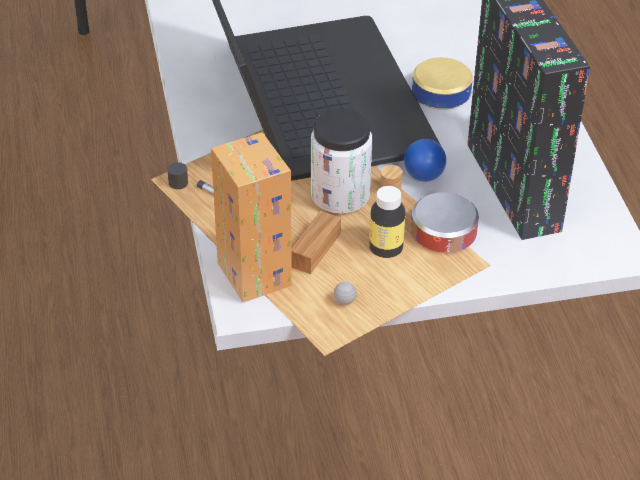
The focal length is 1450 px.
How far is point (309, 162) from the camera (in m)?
1.944
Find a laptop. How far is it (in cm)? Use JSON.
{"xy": [326, 81], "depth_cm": 207.4}
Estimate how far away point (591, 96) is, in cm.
355.9
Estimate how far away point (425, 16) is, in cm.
221.6
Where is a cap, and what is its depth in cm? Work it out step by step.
Position in the image: (177, 175)
Opposite edges: (177, 162), (177, 188)
Size in pixels = 188 − 162 = 26 px
Actual size ≈ 3.4 cm
Distance from the camera = focal length × actual size ÷ size in pixels = 1450 × 3.4 ÷ 26 = 189.6 cm
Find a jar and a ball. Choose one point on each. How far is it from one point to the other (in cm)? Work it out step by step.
Jar: pixel (341, 161), depth ≈ 181.9 cm
Ball: pixel (425, 160), depth ≈ 189.7 cm
Offset across the image ≈ 11.1 cm
Depth offset = 189.7 − 181.9 = 7.8 cm
Total distance = √(offset across the image² + depth offset²) = √(11.1² + 7.8²) = 13.6 cm
